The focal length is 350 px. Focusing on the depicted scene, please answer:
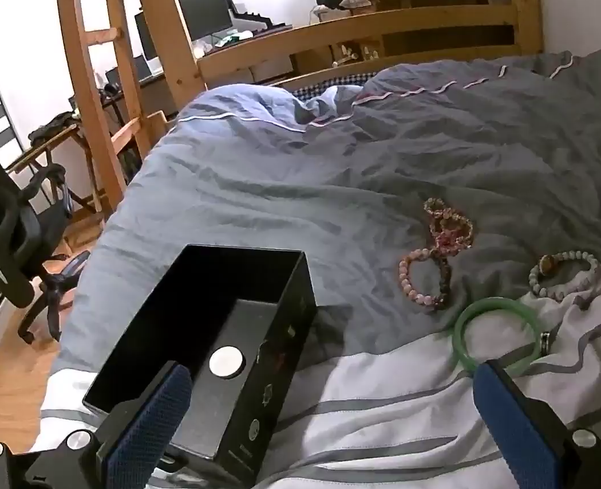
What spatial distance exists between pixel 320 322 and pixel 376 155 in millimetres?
242

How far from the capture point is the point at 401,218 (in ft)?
1.19

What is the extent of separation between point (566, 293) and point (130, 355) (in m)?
0.35

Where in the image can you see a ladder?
(86, 3)

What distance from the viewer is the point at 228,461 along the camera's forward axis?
0.556 feet

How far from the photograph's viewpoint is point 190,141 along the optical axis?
541 mm

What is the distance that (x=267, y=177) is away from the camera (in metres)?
0.47

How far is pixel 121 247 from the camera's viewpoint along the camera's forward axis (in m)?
0.40

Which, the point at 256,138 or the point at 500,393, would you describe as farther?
the point at 256,138

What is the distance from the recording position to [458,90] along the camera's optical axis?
1.894ft

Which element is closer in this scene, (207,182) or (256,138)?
(207,182)

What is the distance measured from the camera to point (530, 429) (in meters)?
0.06

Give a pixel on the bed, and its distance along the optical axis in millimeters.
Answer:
[235, 163], 495 millimeters

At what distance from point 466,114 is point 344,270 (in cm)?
38.0

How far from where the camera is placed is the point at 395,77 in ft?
2.19

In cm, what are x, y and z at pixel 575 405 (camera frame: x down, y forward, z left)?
(9.2, 14.3, -15.8)

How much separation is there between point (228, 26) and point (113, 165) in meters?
1.39

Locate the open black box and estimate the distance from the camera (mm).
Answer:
(201, 340), 306 mm

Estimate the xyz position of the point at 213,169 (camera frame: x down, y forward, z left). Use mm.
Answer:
(-105, 480, 123)

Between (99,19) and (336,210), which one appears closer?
(336,210)
